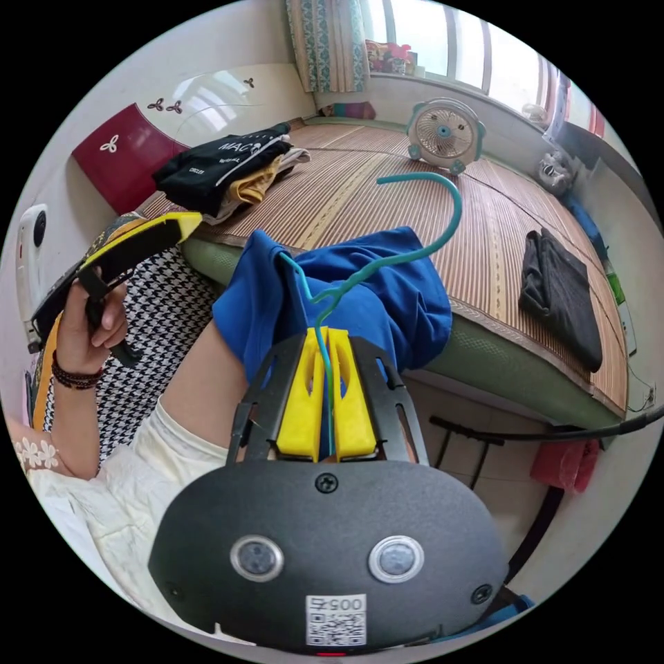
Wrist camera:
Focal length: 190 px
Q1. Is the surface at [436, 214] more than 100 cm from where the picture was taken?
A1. no

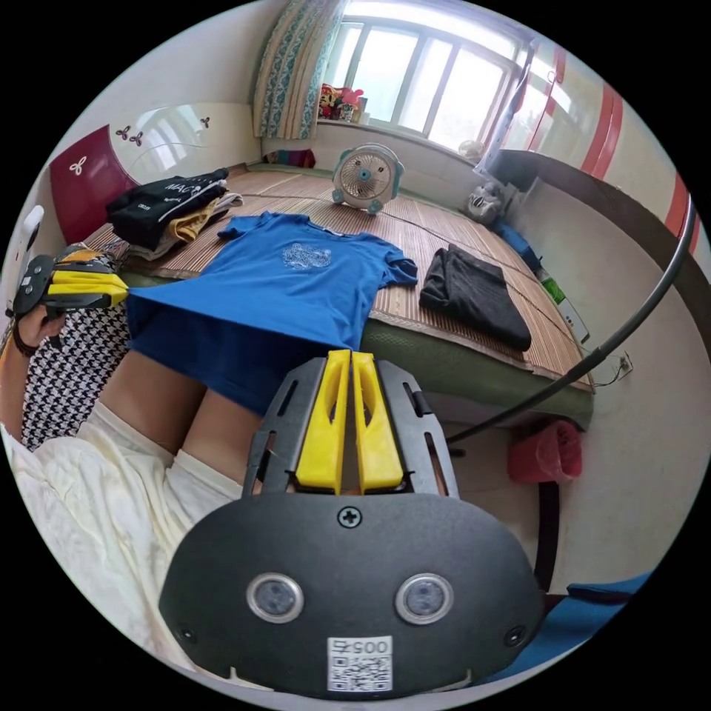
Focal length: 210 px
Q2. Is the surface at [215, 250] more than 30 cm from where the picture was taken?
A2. yes

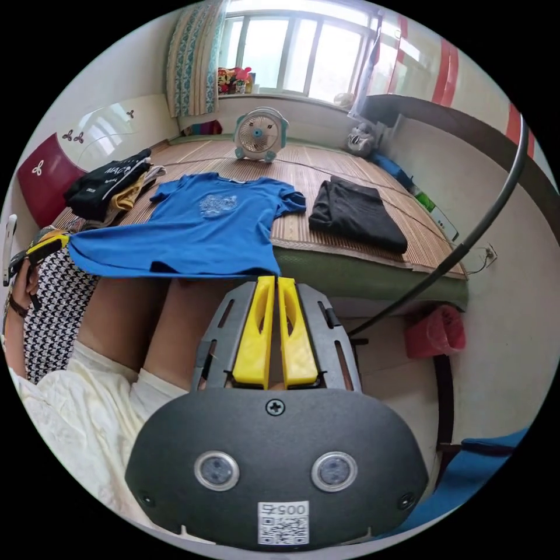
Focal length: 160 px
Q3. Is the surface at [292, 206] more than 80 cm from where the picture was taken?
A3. no

